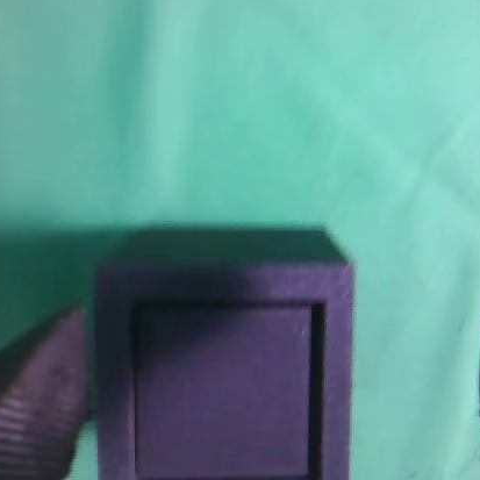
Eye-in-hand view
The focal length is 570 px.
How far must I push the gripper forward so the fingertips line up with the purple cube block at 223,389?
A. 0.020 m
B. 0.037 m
B. 0.037 m
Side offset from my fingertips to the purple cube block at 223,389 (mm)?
Left by 17 mm.
